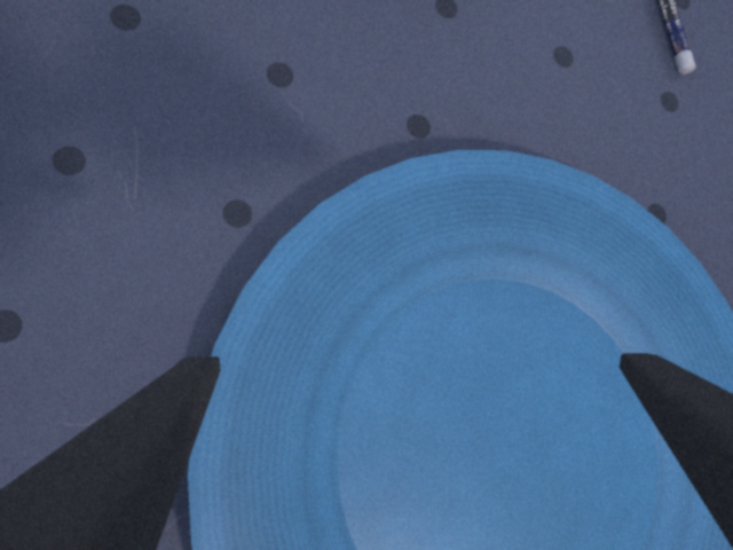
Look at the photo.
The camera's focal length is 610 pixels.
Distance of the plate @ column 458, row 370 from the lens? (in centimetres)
Close to 23.1cm.

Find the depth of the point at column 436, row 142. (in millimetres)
251mm or so.

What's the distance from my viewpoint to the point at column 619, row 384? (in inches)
Approximately 9.8in.

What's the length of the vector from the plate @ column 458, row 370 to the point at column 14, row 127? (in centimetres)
I get 17.7cm.

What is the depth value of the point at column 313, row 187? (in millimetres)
The camera is 232mm from the point at column 313, row 187.

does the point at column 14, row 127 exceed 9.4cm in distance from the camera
yes

